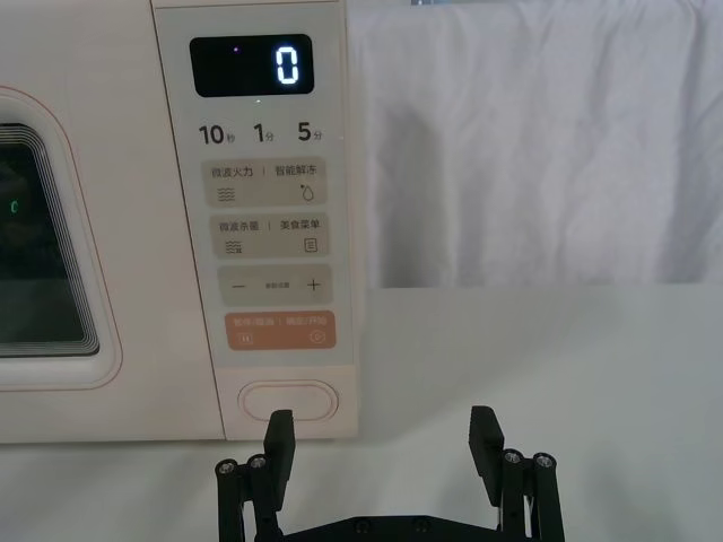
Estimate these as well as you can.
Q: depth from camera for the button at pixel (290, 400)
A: 25.7cm
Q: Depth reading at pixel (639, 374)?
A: 34.8cm
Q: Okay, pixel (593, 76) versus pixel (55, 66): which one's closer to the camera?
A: Pixel (55, 66)
